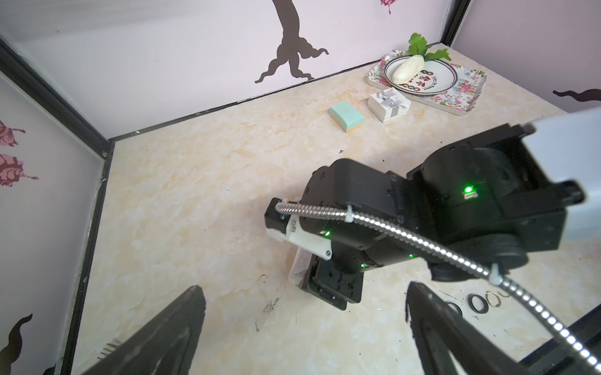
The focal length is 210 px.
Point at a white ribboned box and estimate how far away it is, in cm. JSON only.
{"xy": [389, 104], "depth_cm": 52.0}
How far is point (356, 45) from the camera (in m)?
0.676
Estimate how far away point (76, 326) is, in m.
0.338
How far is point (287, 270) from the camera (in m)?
0.356
